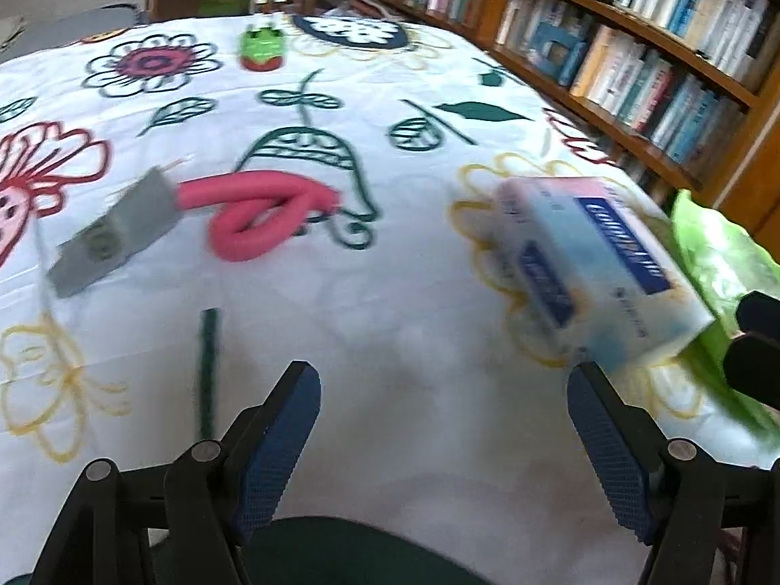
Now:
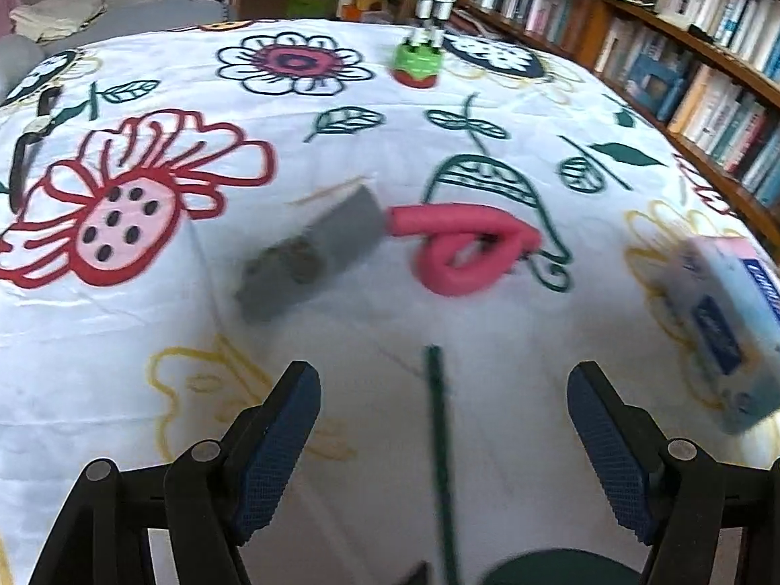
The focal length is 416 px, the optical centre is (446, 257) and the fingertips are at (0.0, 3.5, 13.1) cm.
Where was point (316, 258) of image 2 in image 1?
[111, 236]
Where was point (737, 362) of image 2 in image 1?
[570, 311]
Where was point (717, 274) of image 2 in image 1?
[538, 214]
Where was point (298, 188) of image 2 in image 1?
[124, 178]
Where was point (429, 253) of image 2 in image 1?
[220, 223]
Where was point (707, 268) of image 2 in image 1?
[528, 210]
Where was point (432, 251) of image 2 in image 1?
[222, 221]
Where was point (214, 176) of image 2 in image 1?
[60, 177]
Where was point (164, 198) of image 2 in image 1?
[21, 202]
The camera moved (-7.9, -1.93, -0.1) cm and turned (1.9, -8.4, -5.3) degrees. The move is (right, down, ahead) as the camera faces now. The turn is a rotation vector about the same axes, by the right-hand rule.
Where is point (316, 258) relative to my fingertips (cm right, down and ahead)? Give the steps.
Same point in image 1: (111, 236)
Lens distortion: too large to triangulate
Estimated depth ≈ 17.7 cm
Right of the camera ≈ -5.8 cm
Down from the camera ≈ 0.1 cm
From the fingertips = (right, down, depth) − fingertips = (-5.8, 0.1, 17.7) − (0.0, 3.5, 13.1) = (-5.8, -3.4, 4.6) cm
Would closing now pinch that exact spot? no
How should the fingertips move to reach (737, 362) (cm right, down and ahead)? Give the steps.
Same point in image 1: (570, 311)
Lens distortion: too large to triangulate
Estimated depth ≈ 18.9 cm
Right of the camera ≈ 16.6 cm
Down from the camera ≈ 6.0 cm
From the fingertips = (right, down, depth) − fingertips = (16.6, 6.0, 18.9) − (0.0, 3.5, 13.1) = (16.6, 2.5, 5.8) cm
Would closing now pinch that exact spot? no
